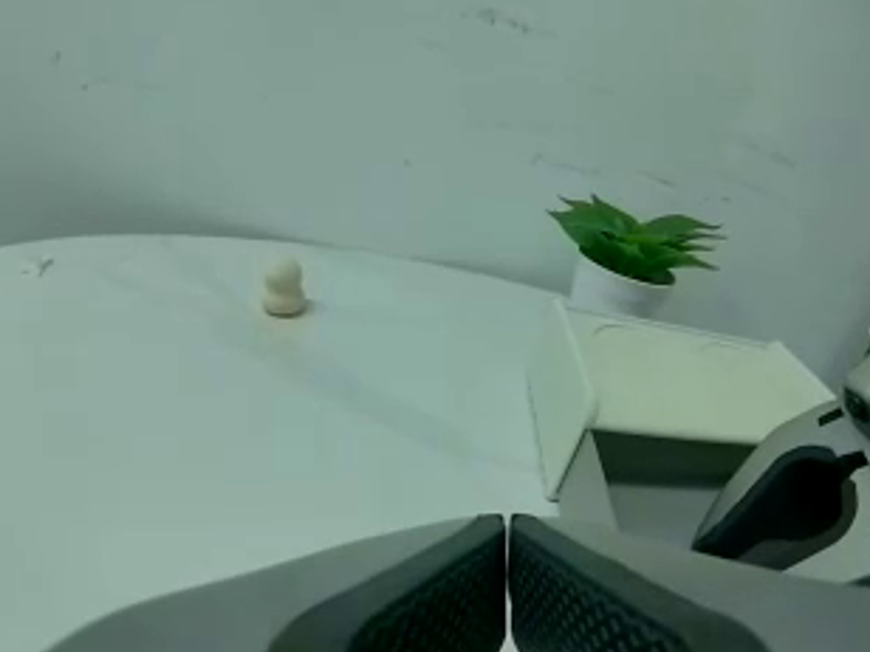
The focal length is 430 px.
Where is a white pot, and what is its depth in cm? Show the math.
Pixel: (603, 292)
Opposite edges: (574, 280), (660, 307)
Size in the image = √((660 - 574)² + (307 - 280)²) = 90 px
True size ≈ 8.9 cm
Distance = focal length · true size / size in the image = 430 · 8.9 / 90 = 42.5 cm
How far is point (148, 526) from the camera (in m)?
0.177
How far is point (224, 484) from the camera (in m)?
0.216
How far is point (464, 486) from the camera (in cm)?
26.2
